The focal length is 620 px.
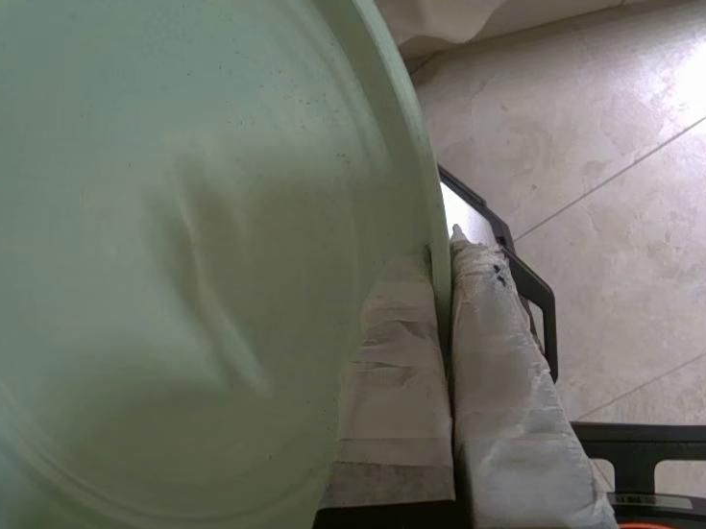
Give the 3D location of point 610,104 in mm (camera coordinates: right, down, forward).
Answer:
(395, -246, 942)

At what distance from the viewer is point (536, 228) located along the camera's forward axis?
100.5cm

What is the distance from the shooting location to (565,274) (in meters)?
1.002

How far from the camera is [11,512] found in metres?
0.197

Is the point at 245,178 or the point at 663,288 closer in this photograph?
the point at 245,178

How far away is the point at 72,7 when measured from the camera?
0.164m

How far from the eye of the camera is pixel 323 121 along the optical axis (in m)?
0.150

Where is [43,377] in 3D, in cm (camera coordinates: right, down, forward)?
(-9.8, 3.6, 20.1)

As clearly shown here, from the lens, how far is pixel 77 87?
173mm

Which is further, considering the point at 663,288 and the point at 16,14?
the point at 663,288

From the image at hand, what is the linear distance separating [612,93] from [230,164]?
91.5 cm

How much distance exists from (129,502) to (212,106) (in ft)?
0.412

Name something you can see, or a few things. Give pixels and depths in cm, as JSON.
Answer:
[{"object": "plate", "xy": [88, 234], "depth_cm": 18.8}]

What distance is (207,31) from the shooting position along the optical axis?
15.4 cm

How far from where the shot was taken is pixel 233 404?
7.26 inches

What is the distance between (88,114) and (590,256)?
93.0 cm

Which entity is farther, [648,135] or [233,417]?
[648,135]

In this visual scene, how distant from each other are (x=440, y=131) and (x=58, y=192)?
0.884m
